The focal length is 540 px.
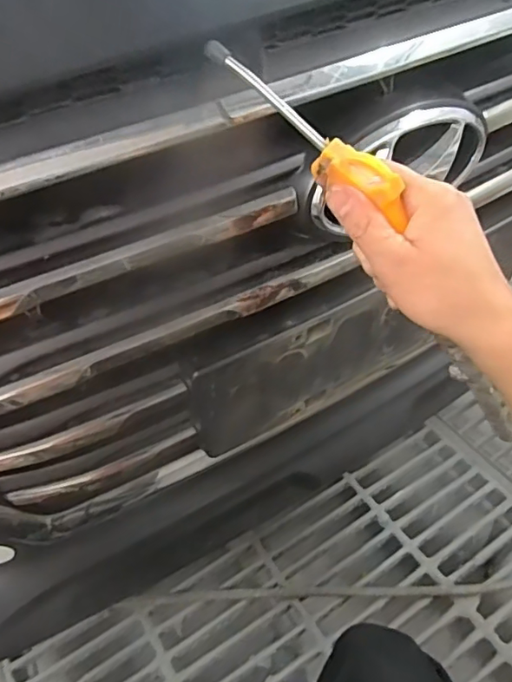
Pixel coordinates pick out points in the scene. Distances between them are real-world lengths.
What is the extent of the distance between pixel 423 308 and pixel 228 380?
21.2cm

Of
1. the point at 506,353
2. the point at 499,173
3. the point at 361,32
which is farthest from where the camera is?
the point at 499,173

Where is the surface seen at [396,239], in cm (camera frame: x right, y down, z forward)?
(8.1, -5.8, 31.0)

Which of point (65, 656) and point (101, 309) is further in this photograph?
point (65, 656)

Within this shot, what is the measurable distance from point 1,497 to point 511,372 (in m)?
0.445

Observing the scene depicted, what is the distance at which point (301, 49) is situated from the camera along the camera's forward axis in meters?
0.367

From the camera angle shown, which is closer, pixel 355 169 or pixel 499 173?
pixel 355 169

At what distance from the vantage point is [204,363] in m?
0.466

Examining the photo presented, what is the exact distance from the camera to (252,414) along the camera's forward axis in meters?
0.536

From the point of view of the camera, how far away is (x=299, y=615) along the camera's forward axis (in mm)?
919

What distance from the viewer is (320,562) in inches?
38.54

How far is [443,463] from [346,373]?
2.145 ft

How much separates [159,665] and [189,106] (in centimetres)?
86.6

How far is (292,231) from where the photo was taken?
17.13 inches

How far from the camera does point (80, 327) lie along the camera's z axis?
0.400 metres

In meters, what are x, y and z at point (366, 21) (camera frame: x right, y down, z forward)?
(0.079, -0.228, 0.383)

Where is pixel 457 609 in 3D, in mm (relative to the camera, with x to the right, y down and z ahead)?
(330, 439, 876)

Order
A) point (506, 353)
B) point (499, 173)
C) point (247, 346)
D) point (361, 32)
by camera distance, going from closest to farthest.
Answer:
point (506, 353) < point (361, 32) < point (247, 346) < point (499, 173)

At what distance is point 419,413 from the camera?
2.595ft

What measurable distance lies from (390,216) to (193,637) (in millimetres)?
838

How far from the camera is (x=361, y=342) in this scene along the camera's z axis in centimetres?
55.9

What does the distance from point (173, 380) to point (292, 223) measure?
17.2 cm

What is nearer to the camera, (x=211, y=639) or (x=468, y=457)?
(x=211, y=639)
